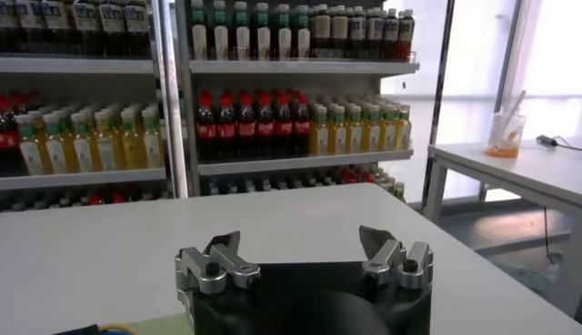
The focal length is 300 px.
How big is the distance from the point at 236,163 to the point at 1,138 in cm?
71.5

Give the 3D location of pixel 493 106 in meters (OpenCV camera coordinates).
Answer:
(1.399, -0.456, 2.105)

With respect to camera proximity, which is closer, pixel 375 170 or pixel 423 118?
pixel 375 170

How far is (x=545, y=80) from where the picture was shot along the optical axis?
218.6 centimetres

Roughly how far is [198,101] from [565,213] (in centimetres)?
108.8

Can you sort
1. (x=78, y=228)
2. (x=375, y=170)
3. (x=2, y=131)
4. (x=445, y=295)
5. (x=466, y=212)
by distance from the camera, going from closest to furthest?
(x=445, y=295) → (x=78, y=228) → (x=2, y=131) → (x=375, y=170) → (x=466, y=212)

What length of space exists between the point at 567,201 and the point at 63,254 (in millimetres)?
1004

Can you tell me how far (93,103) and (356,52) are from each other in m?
1.069

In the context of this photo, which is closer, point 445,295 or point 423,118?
point 445,295

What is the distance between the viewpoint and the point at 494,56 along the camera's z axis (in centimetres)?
198.5

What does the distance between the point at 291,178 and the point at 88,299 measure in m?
1.053

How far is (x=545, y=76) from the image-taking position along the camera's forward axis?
2177 mm

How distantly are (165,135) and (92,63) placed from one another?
1.013 ft

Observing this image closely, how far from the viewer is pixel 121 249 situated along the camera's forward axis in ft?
1.474

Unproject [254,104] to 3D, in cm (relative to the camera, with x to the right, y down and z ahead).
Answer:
(-15.3, -25.1, 113.9)

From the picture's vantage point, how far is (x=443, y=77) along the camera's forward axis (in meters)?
1.120

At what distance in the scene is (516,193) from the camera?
812 mm

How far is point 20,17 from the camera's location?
0.888m

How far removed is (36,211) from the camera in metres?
0.560

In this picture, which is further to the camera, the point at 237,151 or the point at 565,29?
the point at 565,29

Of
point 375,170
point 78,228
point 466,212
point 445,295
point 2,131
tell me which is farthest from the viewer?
point 466,212

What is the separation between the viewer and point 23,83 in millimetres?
1157

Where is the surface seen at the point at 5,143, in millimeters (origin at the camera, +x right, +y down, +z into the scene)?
(-894, -85, 925)
